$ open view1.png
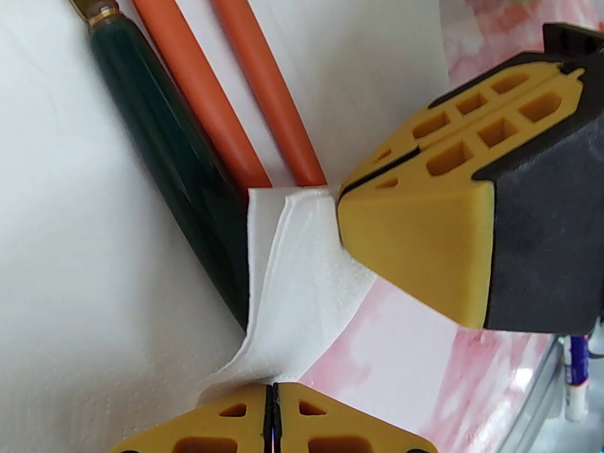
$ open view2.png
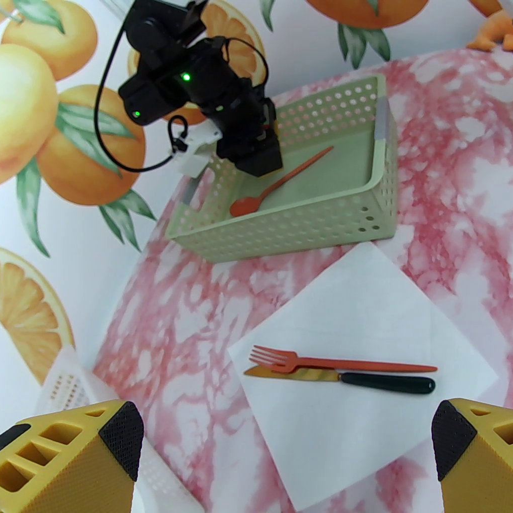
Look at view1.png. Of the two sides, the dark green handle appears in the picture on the left.
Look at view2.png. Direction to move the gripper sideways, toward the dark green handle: right.
